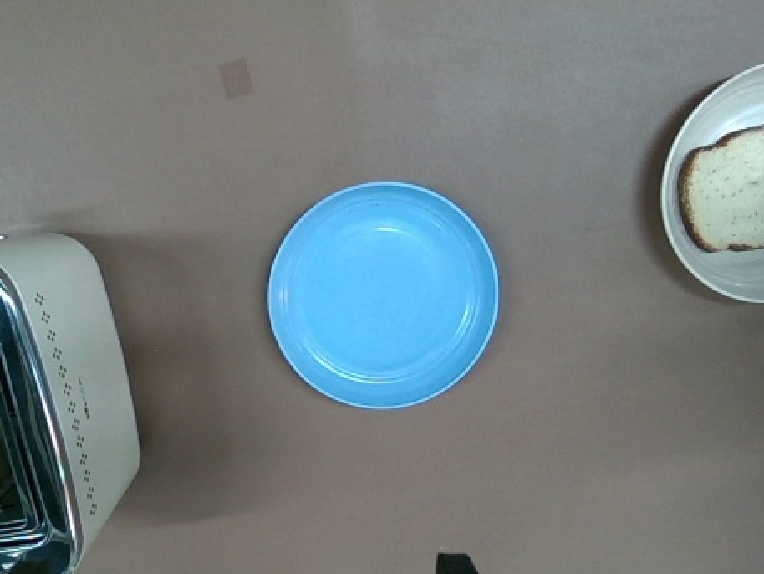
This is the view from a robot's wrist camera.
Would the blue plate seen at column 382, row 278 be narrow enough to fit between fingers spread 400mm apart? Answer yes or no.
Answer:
yes
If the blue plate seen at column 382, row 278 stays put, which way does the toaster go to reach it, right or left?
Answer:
right
